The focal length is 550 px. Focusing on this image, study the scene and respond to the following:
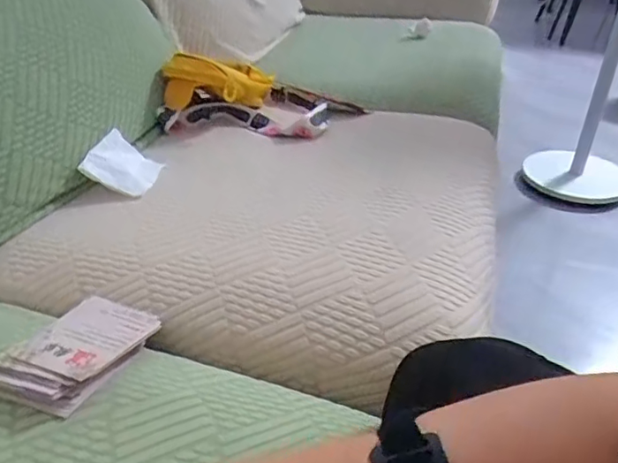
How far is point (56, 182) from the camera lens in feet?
2.131

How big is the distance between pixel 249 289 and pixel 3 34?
16.90 inches

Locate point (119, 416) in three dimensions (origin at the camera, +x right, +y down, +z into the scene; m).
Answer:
(-0.144, 0.141, 0.418)

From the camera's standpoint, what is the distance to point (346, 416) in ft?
1.431

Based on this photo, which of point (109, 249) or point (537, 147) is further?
point (537, 147)

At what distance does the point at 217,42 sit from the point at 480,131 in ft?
1.718

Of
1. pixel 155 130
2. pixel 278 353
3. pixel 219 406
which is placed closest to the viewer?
pixel 219 406

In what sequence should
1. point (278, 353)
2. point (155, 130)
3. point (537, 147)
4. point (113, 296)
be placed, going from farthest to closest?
1. point (537, 147)
2. point (155, 130)
3. point (113, 296)
4. point (278, 353)

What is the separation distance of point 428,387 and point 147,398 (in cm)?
21.9

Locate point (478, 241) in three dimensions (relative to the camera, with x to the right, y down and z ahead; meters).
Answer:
(0.190, 0.011, 0.611)

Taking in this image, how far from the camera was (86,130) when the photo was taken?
2.296 feet

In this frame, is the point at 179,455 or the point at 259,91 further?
the point at 259,91

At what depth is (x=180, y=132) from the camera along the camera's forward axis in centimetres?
86.2

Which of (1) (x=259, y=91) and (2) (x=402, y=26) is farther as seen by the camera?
(2) (x=402, y=26)

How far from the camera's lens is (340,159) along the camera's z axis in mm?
772

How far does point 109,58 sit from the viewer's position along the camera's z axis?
0.752 meters

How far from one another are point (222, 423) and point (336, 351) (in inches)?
4.68

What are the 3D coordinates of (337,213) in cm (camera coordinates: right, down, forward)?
(3.3, -2.1, 62.8)

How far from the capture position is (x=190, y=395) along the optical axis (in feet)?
1.443

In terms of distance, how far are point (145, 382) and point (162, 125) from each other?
1.639 ft

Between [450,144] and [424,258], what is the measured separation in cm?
32.4

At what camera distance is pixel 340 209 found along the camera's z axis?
0.636m

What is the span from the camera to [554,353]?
1103mm
